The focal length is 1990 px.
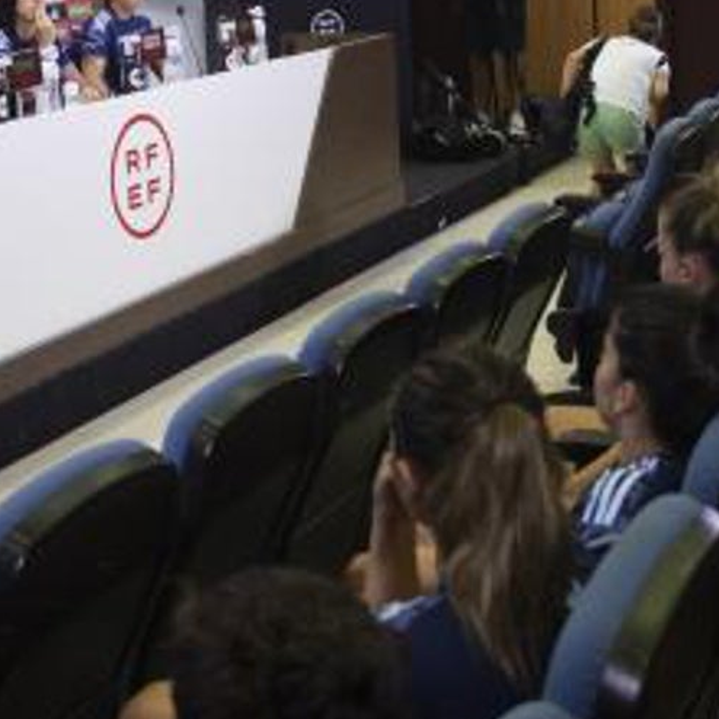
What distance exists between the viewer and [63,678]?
8.54ft

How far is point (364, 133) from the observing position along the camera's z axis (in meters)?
8.67

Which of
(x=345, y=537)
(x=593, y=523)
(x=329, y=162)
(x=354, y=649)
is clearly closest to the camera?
(x=354, y=649)

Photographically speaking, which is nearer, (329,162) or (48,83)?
(48,83)

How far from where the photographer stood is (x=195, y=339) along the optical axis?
671 cm

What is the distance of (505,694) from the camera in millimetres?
2232

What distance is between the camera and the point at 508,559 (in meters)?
2.27

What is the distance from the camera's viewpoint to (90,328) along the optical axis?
20.9 ft

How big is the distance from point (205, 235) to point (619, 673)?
213 inches

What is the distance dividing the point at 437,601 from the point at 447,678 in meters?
0.10

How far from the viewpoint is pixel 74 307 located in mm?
6273

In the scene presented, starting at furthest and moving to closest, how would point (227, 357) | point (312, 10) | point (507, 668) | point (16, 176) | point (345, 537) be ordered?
1. point (312, 10)
2. point (227, 357)
3. point (16, 176)
4. point (345, 537)
5. point (507, 668)

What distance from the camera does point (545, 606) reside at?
2.30m

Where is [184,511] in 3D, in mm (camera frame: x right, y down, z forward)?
(-252, 217, 2874)

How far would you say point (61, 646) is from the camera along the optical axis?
8.38 ft

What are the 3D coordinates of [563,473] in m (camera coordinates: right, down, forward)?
(0.25, 0.14, 2.50)

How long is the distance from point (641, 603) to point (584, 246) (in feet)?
10.7

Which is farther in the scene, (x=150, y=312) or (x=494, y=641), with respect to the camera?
(x=150, y=312)

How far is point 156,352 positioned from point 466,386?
392 cm

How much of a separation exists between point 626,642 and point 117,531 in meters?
0.86

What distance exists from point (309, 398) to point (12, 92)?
3351 millimetres

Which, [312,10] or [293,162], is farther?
[312,10]

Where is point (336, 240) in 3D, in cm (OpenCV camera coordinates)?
(-9, -48, 803)
